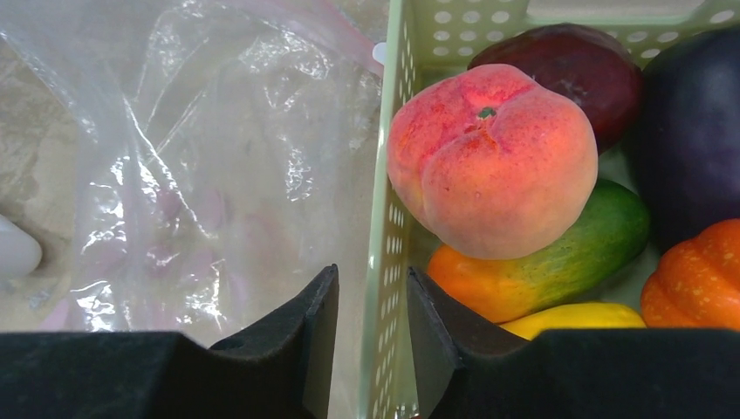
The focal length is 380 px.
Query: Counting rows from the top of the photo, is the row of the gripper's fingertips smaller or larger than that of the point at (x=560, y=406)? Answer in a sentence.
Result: The row number is smaller for the gripper's fingertips.
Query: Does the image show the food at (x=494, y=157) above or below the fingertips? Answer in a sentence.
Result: The food at (x=494, y=157) appears above the fingertips in the image.
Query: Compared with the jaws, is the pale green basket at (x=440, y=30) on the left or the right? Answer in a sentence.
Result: That's right.
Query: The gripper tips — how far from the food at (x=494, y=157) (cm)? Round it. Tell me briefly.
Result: 7cm, roughly.
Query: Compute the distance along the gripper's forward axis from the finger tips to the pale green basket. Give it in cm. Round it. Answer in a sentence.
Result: That'd be 13cm.
